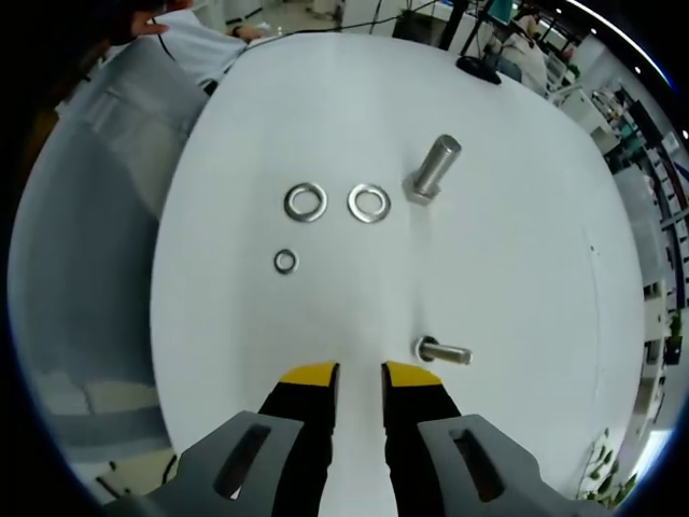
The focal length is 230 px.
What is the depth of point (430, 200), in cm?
18.2
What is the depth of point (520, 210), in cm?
20.5
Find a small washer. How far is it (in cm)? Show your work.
Location: (367, 218)
Edges: (348, 203), (390, 203)
Size in pixels = 390 - 348 = 42 px
True size: about 3.5 cm
Depth = focal length * true size / size in pixels = 230 * 3.5 / 42 = 19.2 cm
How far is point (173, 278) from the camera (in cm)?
15.0
